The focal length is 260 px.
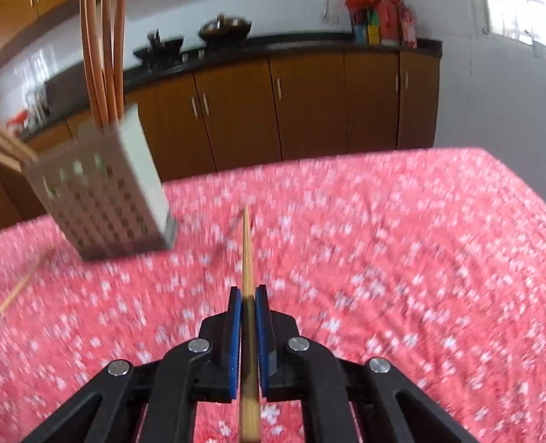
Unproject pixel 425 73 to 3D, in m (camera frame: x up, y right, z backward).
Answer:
(0.939, 0.998, -1.250)

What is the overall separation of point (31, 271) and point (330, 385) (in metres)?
0.401

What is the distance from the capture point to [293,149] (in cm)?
145.0

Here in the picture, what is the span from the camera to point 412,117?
56.46 inches

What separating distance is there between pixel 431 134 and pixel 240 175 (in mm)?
1761

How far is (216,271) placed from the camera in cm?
23.0

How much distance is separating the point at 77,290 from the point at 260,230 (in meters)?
0.215

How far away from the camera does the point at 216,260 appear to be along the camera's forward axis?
0.242 meters

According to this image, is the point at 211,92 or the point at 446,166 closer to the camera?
the point at 446,166

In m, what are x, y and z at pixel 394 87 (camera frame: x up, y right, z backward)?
(0.804, 0.745, -1.293)

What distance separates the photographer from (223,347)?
0.239 feet

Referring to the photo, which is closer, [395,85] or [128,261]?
[128,261]

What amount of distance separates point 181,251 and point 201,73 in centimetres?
114.4

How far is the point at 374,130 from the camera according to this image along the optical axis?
4.785 ft

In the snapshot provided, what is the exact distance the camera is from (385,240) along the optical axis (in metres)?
0.240

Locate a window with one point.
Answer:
(523, 1)

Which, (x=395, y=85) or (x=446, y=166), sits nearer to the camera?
(x=446, y=166)

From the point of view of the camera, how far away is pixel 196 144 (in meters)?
1.303
